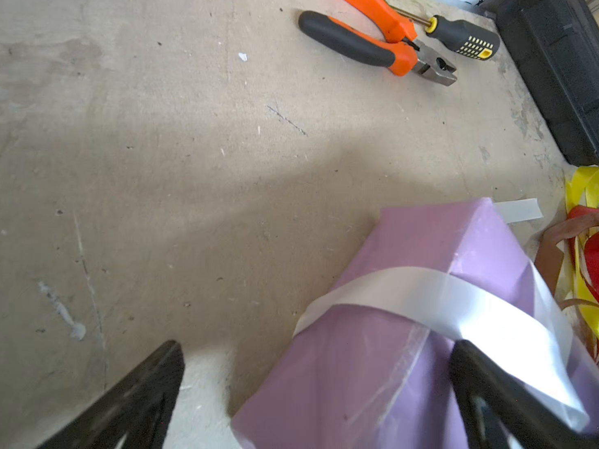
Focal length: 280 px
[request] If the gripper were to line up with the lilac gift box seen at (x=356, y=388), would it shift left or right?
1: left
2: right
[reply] 2
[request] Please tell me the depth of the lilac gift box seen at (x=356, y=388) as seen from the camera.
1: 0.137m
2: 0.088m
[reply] 2
